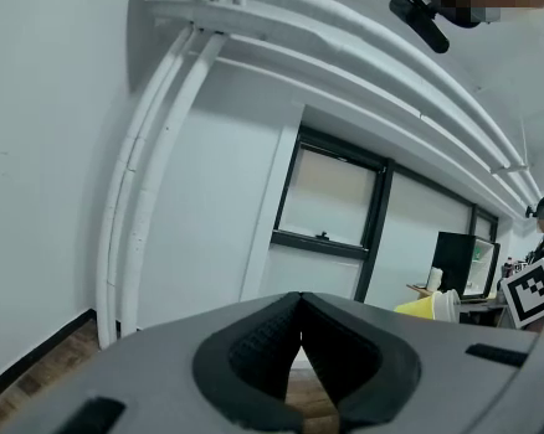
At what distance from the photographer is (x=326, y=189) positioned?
4.800ft

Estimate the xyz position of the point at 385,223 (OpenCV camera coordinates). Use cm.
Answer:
(101.7, 7.5, 150.5)

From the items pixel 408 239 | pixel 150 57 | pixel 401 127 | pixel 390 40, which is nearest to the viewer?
pixel 390 40

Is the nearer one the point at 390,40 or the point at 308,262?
the point at 390,40

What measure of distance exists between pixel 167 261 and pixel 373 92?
67.61 inches

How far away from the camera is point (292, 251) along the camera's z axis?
1.439 m

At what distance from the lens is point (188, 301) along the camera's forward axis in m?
1.072

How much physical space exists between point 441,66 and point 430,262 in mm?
2199

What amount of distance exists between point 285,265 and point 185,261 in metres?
0.723

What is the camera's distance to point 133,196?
0.811m

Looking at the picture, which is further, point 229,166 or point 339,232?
point 339,232

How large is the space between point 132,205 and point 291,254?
1.087 m

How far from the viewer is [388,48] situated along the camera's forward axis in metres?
0.607

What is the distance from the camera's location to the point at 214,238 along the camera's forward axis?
3.505 feet

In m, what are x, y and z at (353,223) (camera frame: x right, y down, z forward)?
(0.694, 0.066, 1.514)

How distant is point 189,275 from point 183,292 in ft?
0.377

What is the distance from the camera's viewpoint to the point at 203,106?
3.328 ft

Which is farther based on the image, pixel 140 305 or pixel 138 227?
pixel 140 305

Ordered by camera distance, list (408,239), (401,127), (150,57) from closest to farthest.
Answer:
(150,57), (401,127), (408,239)

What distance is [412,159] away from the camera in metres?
1.286

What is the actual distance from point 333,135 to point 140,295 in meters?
1.790

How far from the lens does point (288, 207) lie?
4.728 ft

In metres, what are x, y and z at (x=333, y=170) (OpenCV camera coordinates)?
(0.503, -0.384, 1.457)
